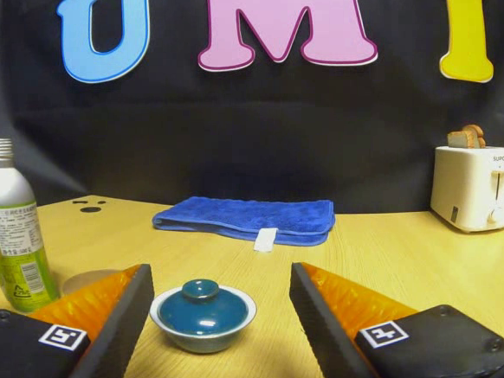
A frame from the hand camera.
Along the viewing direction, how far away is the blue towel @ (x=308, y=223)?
Approximately 42.9 cm.

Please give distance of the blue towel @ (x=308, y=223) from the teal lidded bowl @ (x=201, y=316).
Approximately 32.0 cm.

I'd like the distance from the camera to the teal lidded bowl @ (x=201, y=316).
Approximately 15.2 cm.

